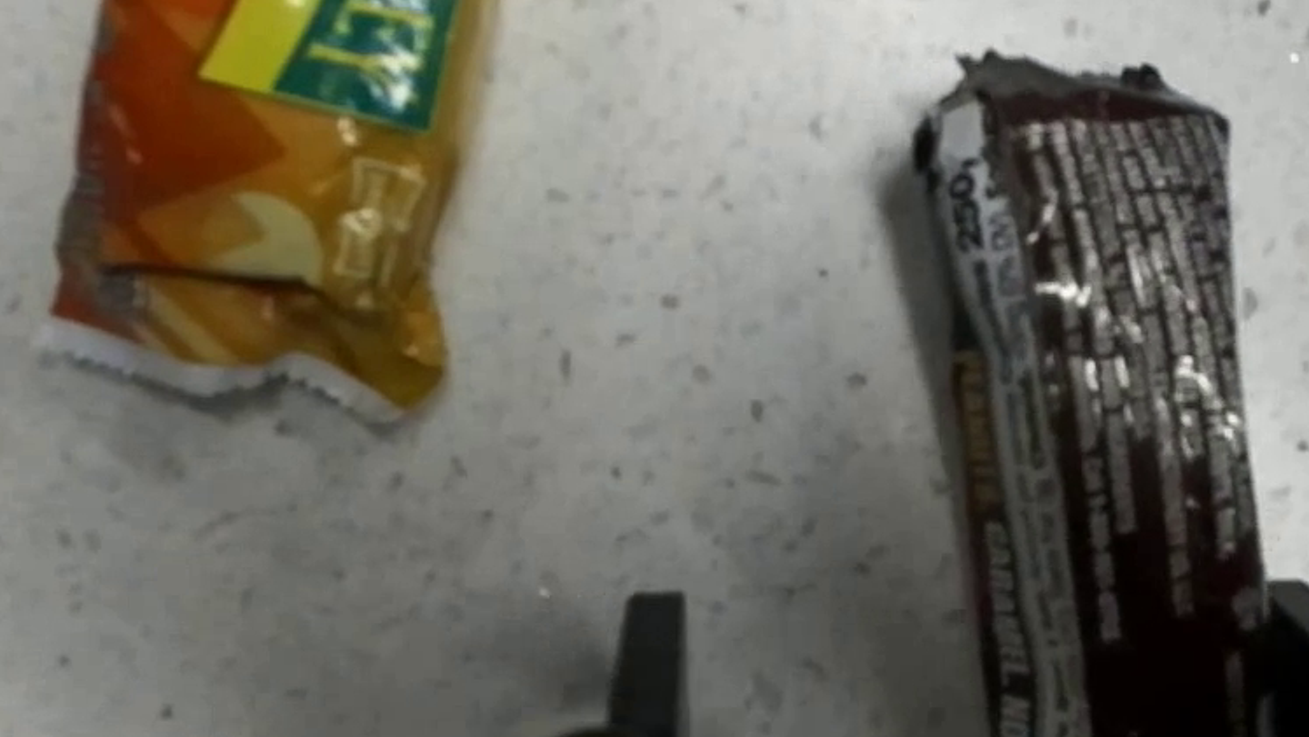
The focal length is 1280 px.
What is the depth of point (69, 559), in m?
0.17
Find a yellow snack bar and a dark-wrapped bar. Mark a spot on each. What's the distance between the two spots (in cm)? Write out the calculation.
Yellow snack bar: at (279, 156), depth ≈ 14.2 cm
Dark-wrapped bar: at (1136, 473), depth ≈ 13.9 cm
Gap in the image plane ≈ 10.1 cm
Depth gap = 14.2 - 13.9 = 0.3 cm
Total distance = sqrt(gap in the image plane^2 + depth gap^2) = sqrt(10.1^2 + 0.3^2) = 10.1 cm
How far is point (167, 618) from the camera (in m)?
0.17
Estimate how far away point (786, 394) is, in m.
0.17
